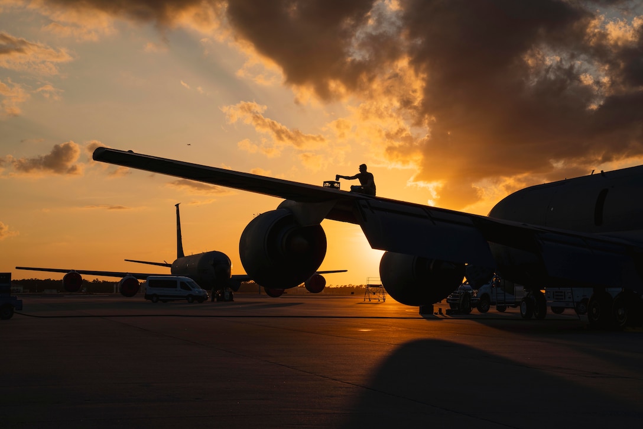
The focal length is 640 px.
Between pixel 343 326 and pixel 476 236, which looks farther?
pixel 343 326

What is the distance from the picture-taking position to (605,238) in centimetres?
1519

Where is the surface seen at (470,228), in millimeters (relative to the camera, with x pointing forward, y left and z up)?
(13180, -3067, -293)

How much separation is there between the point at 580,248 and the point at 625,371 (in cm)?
597

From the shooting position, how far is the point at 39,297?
7150 cm

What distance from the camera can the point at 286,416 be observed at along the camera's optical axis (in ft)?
19.0

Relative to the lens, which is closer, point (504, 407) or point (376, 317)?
point (504, 407)

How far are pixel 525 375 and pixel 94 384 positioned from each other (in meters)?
5.57

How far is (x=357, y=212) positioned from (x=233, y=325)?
27.3ft

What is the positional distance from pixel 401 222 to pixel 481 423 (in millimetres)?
6872

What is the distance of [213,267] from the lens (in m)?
52.1

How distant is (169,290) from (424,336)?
118 feet

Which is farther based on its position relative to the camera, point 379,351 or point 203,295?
point 203,295

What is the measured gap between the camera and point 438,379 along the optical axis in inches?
323

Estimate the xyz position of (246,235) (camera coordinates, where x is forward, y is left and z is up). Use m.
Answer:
(14.02, 1.64, -0.47)

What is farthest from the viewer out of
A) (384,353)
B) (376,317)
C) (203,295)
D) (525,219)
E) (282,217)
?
(203,295)

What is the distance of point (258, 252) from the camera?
13664mm

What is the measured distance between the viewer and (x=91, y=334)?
15281mm

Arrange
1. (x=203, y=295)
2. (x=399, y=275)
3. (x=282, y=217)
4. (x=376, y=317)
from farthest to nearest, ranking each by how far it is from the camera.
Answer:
(x=203, y=295) > (x=376, y=317) > (x=399, y=275) > (x=282, y=217)

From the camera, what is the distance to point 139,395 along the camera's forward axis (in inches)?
269

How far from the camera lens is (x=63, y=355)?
35.0 ft

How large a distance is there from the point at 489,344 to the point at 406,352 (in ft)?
9.26

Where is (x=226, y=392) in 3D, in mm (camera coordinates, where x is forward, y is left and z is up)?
(7105, 1062, -1972)
